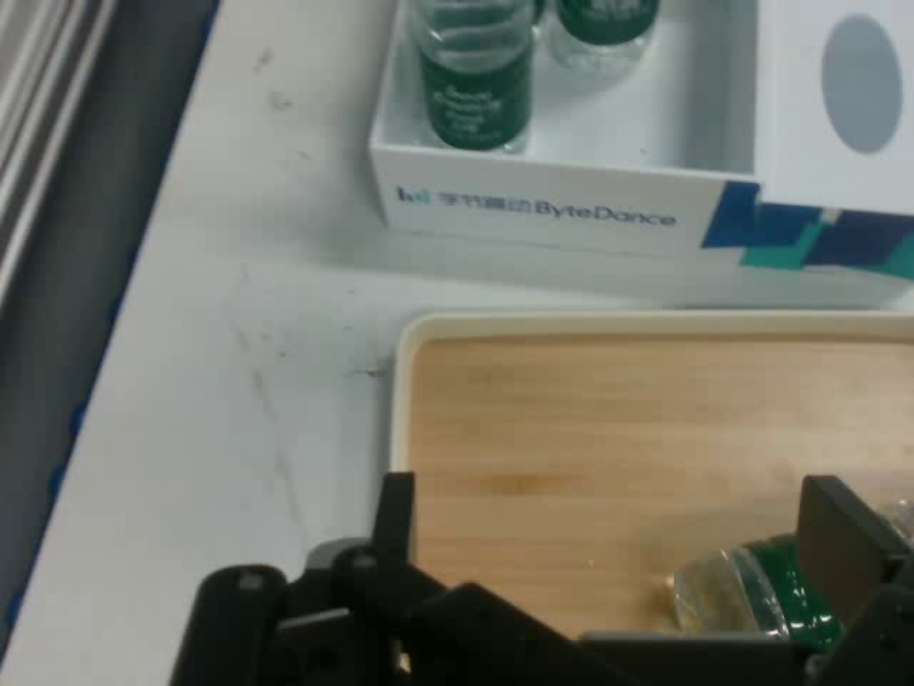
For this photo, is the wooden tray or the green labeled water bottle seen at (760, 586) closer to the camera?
The green labeled water bottle
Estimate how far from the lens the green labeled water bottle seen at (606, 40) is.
About 510 millimetres
